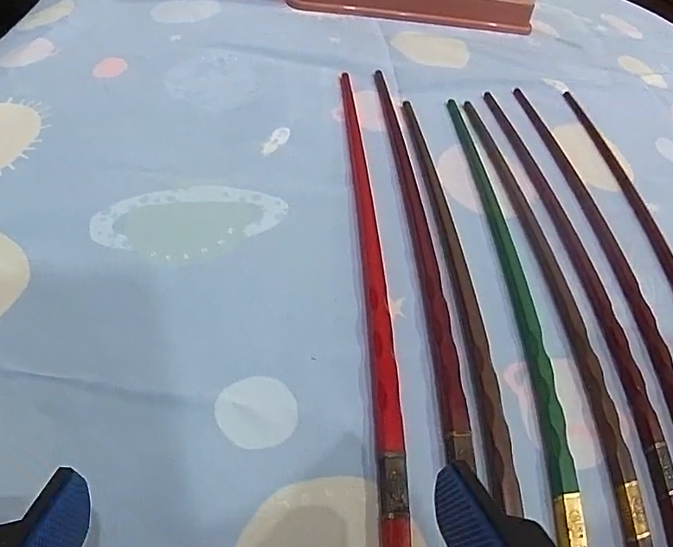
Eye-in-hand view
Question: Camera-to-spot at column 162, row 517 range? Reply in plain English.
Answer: The range from the camera to the spot at column 162, row 517 is 5.1 inches.

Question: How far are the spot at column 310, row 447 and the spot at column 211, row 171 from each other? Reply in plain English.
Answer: As the crow flies, the spot at column 310, row 447 to the spot at column 211, row 171 is 4.8 inches.

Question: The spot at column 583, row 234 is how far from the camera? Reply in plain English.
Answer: From the lens, the spot at column 583, row 234 is about 8.8 inches away.

